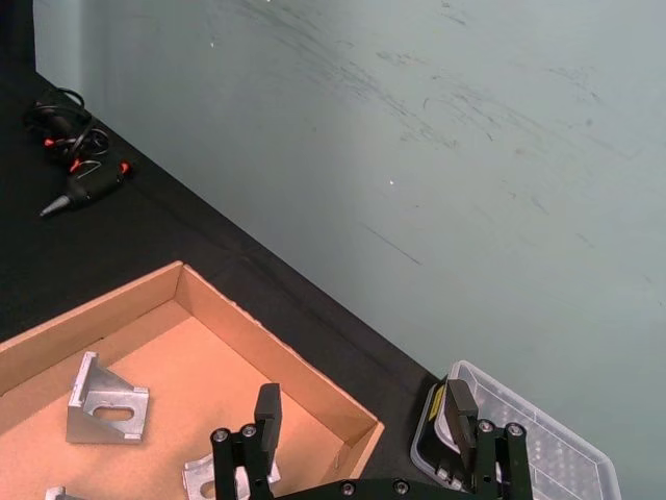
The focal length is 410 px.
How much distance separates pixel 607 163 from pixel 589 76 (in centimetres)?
10.6

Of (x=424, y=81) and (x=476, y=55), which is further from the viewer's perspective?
(x=424, y=81)

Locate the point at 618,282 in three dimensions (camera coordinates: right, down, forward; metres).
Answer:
(0.381, 0.042, 0.540)

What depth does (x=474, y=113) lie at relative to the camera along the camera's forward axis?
1.820 ft

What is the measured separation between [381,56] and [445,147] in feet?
0.526

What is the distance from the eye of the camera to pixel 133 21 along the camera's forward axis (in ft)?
2.575

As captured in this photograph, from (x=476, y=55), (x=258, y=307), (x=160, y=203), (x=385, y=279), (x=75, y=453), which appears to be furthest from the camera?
(x=385, y=279)

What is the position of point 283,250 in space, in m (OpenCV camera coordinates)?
(-0.095, -0.001, 0.808)

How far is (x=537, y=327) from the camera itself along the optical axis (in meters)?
0.614

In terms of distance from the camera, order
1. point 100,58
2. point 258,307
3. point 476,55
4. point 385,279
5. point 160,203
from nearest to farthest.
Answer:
point 258,307
point 160,203
point 476,55
point 385,279
point 100,58

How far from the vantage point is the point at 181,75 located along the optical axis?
2.540ft

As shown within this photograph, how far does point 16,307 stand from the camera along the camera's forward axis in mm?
282

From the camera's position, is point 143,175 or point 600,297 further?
point 600,297

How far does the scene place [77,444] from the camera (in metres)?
0.234

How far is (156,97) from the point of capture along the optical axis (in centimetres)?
82.5

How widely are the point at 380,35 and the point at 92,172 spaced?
0.422 meters

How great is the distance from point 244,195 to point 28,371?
0.588 m

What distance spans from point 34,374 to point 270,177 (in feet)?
1.819

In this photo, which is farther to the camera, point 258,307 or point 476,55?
point 476,55

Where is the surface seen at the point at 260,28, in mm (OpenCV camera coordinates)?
(-116, -362, 663)

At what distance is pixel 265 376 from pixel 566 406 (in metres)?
0.542

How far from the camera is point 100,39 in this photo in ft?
2.768

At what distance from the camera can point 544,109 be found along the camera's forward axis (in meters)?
0.514
